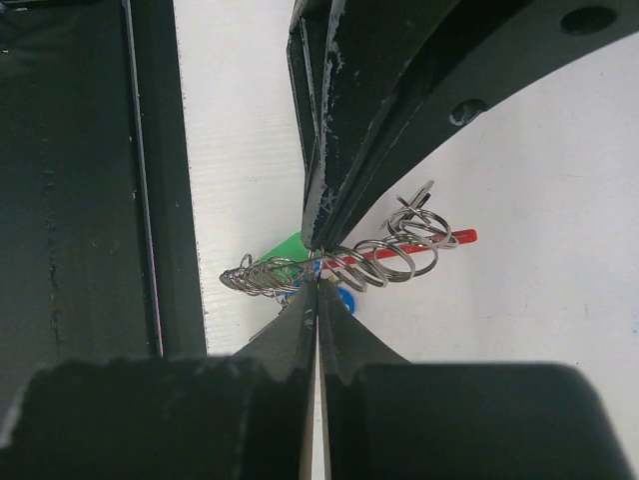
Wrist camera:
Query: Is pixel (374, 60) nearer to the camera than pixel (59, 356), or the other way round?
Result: pixel (374, 60)
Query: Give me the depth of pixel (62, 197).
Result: 265 mm
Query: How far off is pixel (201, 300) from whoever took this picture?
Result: 270 mm
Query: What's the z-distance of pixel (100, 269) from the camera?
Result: 264 mm
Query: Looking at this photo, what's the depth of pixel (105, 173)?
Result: 268 mm
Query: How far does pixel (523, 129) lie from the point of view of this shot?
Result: 277 mm
